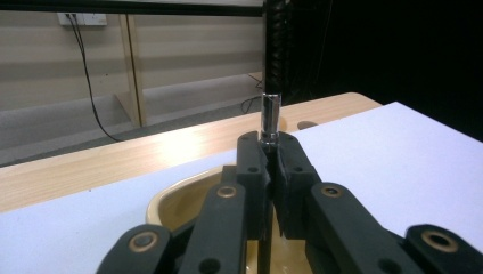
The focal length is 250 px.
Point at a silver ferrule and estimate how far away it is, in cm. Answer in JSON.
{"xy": [270, 99], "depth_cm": 8.6}
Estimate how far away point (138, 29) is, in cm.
117.2
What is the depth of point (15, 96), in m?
1.009
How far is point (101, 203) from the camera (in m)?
0.238
